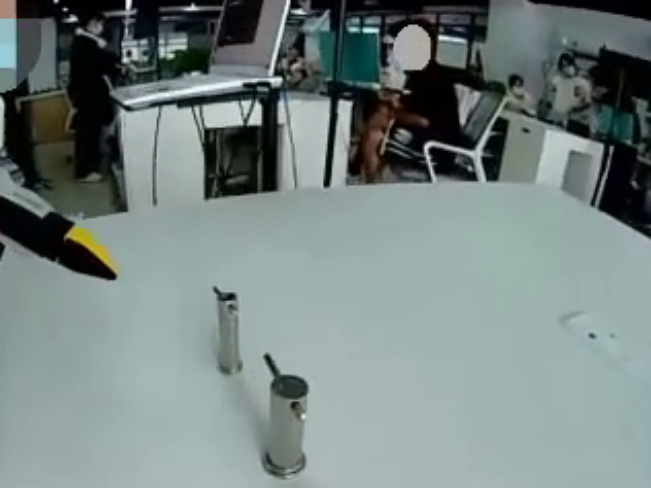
Prompt: Tell me the distance between the point at column 328, row 38 and the point at column 250, row 276. Use centimeters.
Response: 181.0

Prompt: Tell me the distance between the point at column 89, row 250 and the point at column 353, row 196. Use centimeters.
Response: 50.6

Prompt: Tell me the distance between the point at column 264, row 151 and the point at column 75, row 287. Use centimeters.
Response: 61.9

